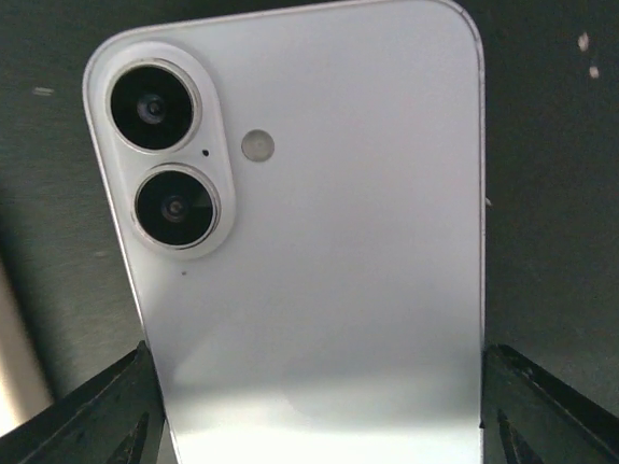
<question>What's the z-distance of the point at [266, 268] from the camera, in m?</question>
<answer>Around 0.082m.</answer>
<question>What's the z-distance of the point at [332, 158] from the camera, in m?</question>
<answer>Around 0.076m.</answer>
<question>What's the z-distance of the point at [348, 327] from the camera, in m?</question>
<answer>Around 0.085m.</answer>
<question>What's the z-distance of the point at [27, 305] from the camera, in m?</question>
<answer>Around 0.108m.</answer>
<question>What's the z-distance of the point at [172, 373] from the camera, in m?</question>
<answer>Around 0.089m.</answer>
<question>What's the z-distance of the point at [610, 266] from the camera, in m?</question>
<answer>Around 0.103m.</answer>
